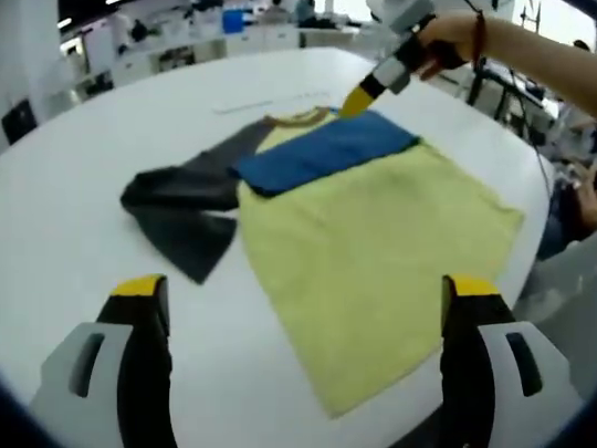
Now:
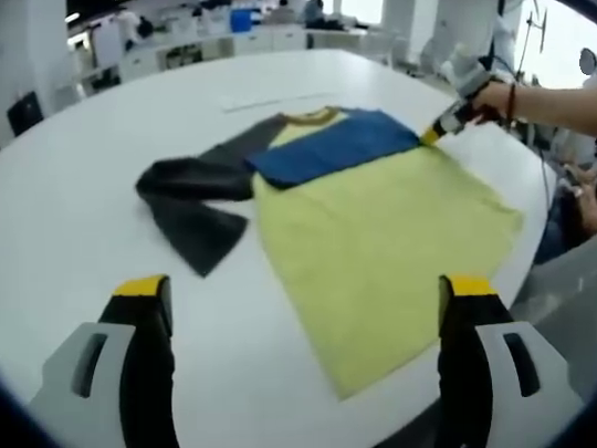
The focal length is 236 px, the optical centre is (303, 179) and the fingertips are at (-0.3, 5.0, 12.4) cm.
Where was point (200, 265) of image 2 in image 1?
[191, 275]
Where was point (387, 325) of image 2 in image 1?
[381, 336]
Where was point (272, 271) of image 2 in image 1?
[258, 283]
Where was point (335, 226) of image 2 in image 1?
[324, 234]
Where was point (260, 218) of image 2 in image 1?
[246, 228]
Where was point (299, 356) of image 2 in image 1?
[287, 371]
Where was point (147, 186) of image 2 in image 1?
[132, 198]
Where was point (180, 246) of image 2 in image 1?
[169, 257]
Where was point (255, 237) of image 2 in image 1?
[241, 248]
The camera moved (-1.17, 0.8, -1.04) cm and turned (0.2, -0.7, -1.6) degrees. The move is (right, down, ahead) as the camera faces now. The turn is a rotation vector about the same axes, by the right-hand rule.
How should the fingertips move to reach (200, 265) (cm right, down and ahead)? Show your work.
Same point in image 1: (191, 275)
Lens distortion: too large to triangulate
Estimated depth ~ 20.2 cm
Right of the camera ~ -9.9 cm
Down from the camera ~ 8.4 cm
Offset = (right, down, depth) - fingertips = (-9.9, 8.4, 20.2) - (-0.3, 5.0, 12.4) = (-9.6, 3.4, 7.8) cm
Between the fingers? no
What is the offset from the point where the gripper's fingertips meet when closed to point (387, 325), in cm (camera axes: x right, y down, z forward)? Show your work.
Same point in image 1: (381, 336)
Lens distortion: too large to triangulate
Estimated depth ~ 16.5 cm
Right of the camera ~ 7.3 cm
Down from the camera ~ 12.6 cm
Offset = (right, down, depth) - fingertips = (7.3, 12.6, 16.5) - (-0.3, 5.0, 12.4) = (7.6, 7.6, 4.1) cm
Between the fingers? no
